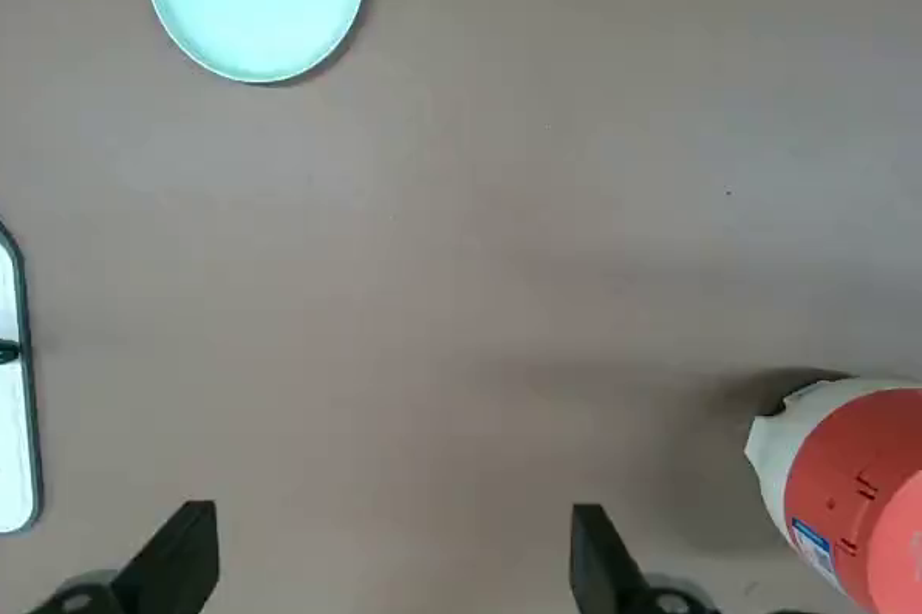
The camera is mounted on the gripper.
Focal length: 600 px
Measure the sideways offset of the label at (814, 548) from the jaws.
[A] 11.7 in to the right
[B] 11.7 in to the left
[A]
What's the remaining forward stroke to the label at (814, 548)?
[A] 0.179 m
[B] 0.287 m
[B]
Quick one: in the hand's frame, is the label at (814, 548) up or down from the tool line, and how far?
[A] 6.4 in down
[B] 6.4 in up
[A]
